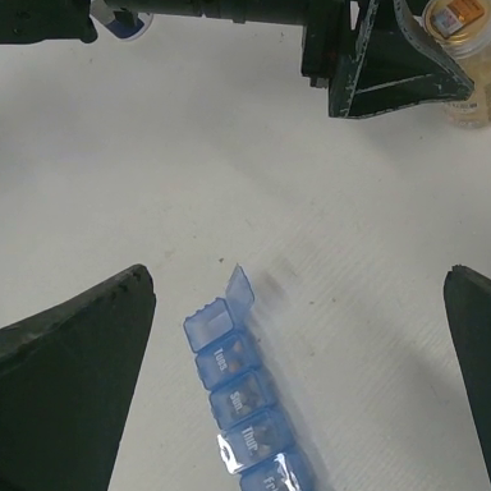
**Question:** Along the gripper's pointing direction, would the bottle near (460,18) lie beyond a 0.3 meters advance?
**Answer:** Nope

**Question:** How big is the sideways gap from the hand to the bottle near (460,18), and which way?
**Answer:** 0.085 meters right

